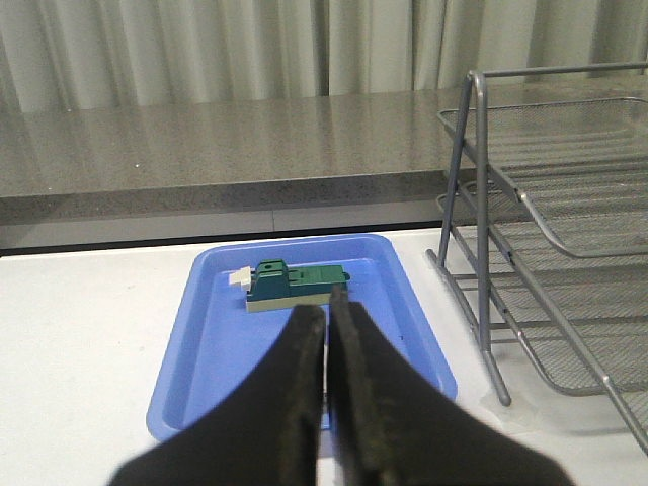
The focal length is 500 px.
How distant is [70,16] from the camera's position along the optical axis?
1144 millimetres

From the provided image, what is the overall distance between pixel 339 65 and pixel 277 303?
814 millimetres

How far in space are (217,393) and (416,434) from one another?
0.438 metres

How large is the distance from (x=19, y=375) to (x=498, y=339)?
1.616 ft

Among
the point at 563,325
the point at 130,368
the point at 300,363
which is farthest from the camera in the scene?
the point at 130,368

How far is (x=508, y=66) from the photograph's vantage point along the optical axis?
4.135ft

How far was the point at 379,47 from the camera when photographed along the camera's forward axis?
120.4cm

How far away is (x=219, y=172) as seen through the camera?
0.761 meters

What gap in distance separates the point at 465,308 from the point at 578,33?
100.3 cm

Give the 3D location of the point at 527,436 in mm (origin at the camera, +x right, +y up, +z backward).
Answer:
(165, -177, -410)

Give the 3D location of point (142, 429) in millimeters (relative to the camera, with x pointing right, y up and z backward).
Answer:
(-160, -183, -438)

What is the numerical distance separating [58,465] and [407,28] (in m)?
1.098

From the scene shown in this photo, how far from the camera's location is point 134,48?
3.872 ft

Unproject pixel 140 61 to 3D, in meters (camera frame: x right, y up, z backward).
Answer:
(-0.442, 0.381, -1.197)

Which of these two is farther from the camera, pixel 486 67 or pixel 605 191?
pixel 486 67

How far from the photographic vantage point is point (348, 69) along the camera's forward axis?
1246 mm

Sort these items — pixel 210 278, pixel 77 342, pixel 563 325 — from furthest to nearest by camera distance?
pixel 210 278, pixel 77 342, pixel 563 325

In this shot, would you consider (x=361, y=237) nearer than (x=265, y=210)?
Yes

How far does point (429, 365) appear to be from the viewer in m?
0.453

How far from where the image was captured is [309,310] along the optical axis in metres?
0.115

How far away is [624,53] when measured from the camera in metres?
1.239

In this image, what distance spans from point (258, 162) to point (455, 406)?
0.746 meters

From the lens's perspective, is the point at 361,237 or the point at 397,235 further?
the point at 397,235
